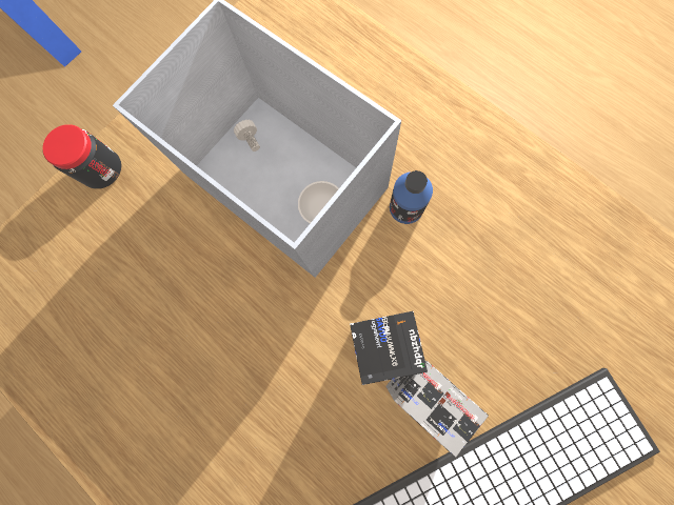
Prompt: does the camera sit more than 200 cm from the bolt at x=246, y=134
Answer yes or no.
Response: no

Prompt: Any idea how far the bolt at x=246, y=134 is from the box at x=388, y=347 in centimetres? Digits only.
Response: 45.9

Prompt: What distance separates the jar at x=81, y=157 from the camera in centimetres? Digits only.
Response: 63.1

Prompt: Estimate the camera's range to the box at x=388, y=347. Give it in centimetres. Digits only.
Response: 42.8

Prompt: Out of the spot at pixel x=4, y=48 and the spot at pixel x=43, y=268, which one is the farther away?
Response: spot at pixel x=4, y=48

